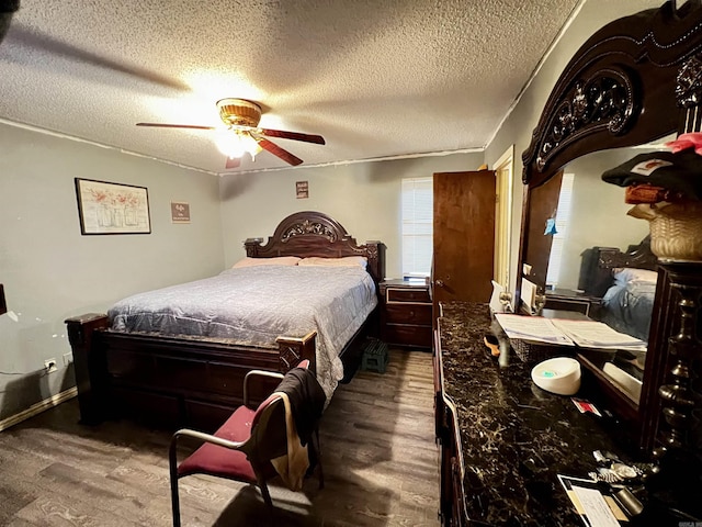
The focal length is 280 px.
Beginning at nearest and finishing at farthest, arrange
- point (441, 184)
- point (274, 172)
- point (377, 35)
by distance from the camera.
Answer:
point (377, 35) → point (441, 184) → point (274, 172)

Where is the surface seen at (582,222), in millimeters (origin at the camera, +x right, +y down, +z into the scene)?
(880, -156, 1056)

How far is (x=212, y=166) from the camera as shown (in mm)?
3961

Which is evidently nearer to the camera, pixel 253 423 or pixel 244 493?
pixel 253 423

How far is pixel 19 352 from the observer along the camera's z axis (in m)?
2.36

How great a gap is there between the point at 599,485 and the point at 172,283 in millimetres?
4289

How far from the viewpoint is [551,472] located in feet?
2.06

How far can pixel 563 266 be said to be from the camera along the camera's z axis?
1209 millimetres

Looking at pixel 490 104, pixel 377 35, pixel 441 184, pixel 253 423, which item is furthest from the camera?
pixel 441 184

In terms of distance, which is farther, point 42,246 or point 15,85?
point 42,246

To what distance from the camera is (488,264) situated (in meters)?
2.76

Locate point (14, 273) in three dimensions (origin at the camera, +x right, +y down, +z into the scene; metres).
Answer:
(-2.81, 0.09, 2.32)

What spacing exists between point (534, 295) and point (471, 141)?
2.33 m

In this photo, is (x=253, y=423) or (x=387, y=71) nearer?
(x=253, y=423)

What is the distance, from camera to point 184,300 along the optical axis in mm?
2201

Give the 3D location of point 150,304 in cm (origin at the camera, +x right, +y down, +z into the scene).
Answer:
(-156, 32, 217)

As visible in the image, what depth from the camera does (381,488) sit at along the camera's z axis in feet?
5.36

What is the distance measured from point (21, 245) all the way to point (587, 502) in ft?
12.4

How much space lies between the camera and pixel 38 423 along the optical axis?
7.45 feet

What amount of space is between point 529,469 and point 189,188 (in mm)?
4548

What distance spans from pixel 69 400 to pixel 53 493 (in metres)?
1.34

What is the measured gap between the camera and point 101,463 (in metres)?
1.83

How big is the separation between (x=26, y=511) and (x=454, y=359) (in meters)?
2.43
